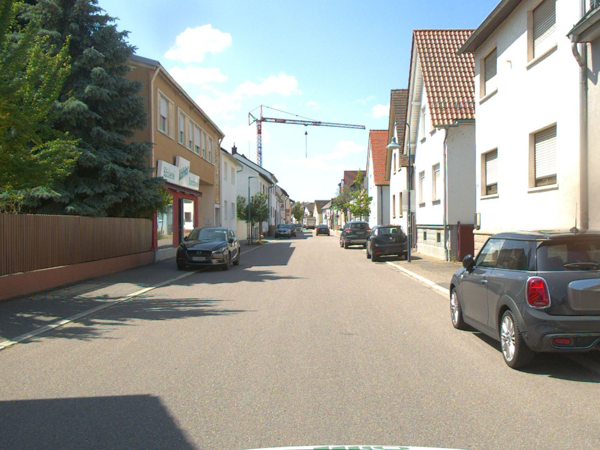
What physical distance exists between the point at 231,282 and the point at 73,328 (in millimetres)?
7174

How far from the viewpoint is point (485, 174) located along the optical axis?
18.9m

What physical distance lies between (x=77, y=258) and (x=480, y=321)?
11.8 m

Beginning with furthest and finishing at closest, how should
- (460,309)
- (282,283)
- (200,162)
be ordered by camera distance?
1. (200,162)
2. (282,283)
3. (460,309)

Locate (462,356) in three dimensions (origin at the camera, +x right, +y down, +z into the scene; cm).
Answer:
(188, 145, 692)

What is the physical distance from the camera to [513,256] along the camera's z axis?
6.88 m

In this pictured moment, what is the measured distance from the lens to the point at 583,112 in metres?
11.4

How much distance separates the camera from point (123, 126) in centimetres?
1935

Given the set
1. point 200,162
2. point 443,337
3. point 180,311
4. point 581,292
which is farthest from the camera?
point 200,162

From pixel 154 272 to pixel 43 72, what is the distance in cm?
886

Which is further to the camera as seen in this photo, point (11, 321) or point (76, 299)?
point (76, 299)

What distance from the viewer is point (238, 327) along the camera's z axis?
355 inches

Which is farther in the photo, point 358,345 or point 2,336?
point 2,336

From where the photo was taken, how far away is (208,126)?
38606 mm

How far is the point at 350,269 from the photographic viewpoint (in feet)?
68.9

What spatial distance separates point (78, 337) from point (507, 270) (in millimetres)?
5834

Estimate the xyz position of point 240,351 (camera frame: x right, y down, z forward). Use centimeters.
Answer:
(-71, 143, 725)

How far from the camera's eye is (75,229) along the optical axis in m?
16.3

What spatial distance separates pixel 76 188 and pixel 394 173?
88.1 feet

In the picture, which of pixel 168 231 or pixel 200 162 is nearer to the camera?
pixel 168 231

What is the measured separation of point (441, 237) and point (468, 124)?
15.7 feet

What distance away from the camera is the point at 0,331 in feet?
29.8

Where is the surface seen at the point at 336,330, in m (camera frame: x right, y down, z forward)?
(0.52, 1.44, 8.68)
